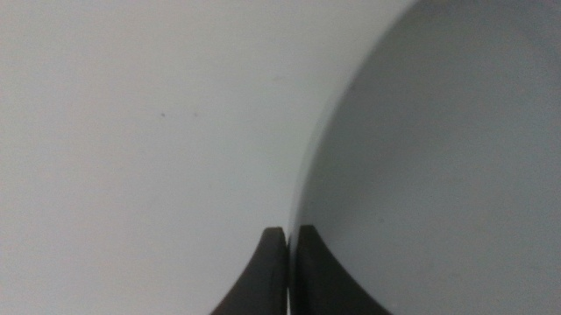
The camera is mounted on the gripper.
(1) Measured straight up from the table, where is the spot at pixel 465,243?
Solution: 46 mm
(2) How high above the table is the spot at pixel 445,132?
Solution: 49 mm
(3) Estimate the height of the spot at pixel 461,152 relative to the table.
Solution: 48 mm
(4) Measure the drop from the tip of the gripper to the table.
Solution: 73 mm
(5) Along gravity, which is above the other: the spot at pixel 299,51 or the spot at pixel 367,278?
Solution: The spot at pixel 367,278
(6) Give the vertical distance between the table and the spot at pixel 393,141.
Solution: 52 mm
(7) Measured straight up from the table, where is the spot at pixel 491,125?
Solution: 45 mm
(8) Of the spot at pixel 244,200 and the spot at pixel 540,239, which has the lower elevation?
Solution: The spot at pixel 244,200
